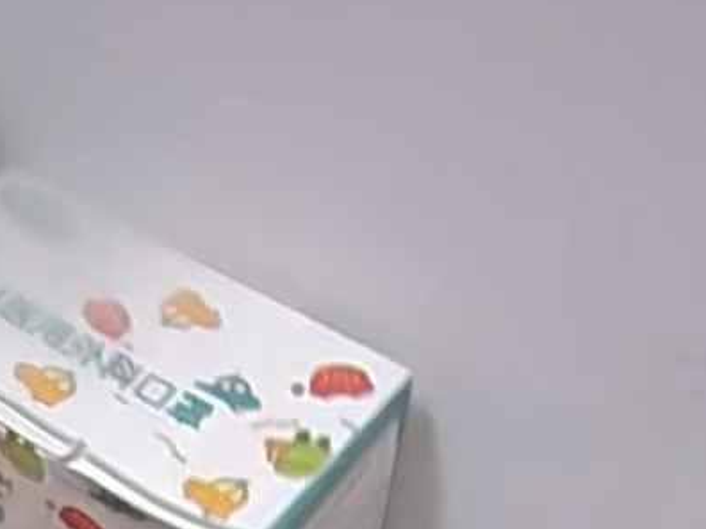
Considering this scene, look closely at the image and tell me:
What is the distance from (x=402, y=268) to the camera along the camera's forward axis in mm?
437

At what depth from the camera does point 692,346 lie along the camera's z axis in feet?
1.312

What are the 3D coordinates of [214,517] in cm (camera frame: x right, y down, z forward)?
(-4.3, 7.9, 41.1)

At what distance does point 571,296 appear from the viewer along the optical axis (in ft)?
1.337

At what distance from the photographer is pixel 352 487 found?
43.4cm

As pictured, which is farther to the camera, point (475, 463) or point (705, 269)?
point (475, 463)

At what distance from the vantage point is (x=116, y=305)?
1.565ft

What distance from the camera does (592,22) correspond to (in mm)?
296

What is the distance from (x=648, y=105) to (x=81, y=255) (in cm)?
24.1

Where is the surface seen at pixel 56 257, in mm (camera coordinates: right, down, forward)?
(-110, -3, 492)

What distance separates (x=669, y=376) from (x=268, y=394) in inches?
5.11

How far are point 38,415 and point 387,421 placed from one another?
0.117 metres

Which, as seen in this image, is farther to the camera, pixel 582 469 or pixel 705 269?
pixel 582 469

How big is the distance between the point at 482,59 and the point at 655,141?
0.046m

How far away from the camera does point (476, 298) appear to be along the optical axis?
1.404 ft

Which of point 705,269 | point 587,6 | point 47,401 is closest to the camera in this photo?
point 587,6

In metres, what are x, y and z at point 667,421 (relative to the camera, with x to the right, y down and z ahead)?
(0.098, 0.049, 0.427)

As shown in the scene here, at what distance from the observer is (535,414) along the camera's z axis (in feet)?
1.482

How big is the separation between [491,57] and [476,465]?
0.190m

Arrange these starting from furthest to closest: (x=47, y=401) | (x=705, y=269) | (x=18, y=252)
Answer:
(x=18, y=252), (x=47, y=401), (x=705, y=269)

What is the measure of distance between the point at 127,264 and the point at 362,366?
98 millimetres

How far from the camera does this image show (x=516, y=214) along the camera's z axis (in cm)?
39.1
